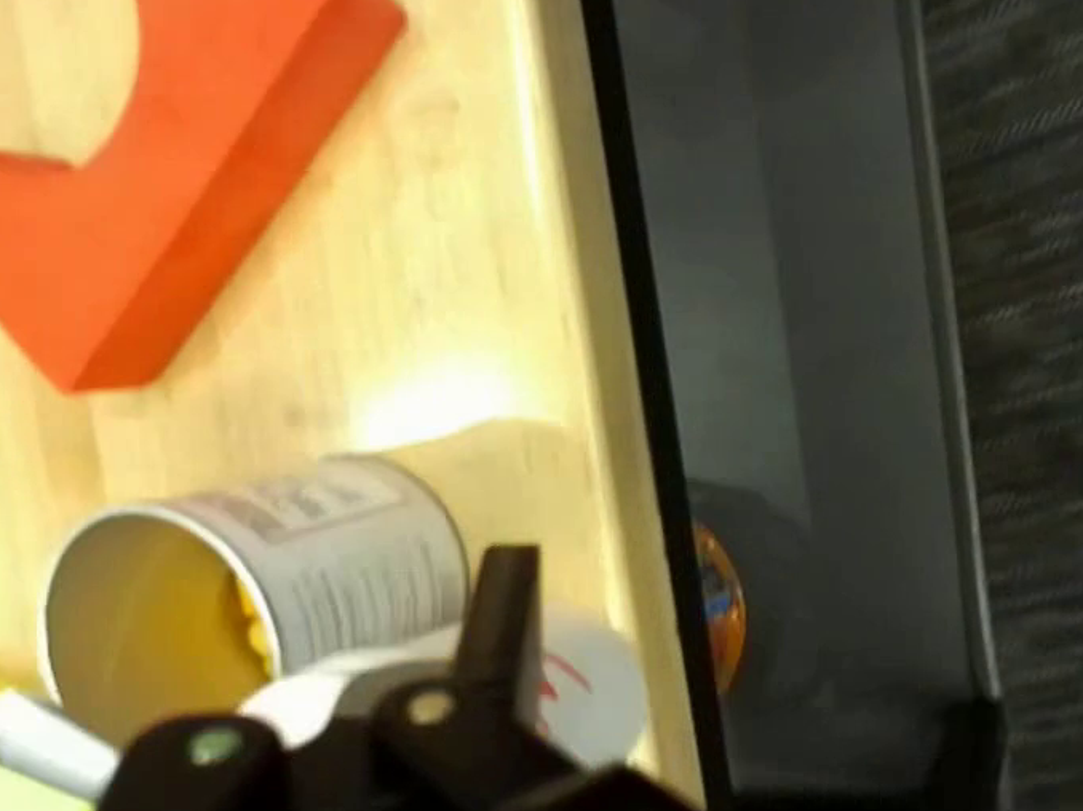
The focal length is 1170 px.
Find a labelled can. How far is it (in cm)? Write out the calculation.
Location: (326, 549)
Edge pixels: (40, 652), (447, 517)
Apparent size = sqrt((447 - 40)^2 + (652 - 517)^2) = 429 px
Real size ≈ 11.1 cm
Distance = focal length * real size / apparent size = 1170 * 11.1 / 429 = 30.3 cm
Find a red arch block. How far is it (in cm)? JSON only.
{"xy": [93, 246], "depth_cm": 33.3}
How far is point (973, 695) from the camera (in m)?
1.339
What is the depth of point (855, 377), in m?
1.335
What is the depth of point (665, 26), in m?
1.352
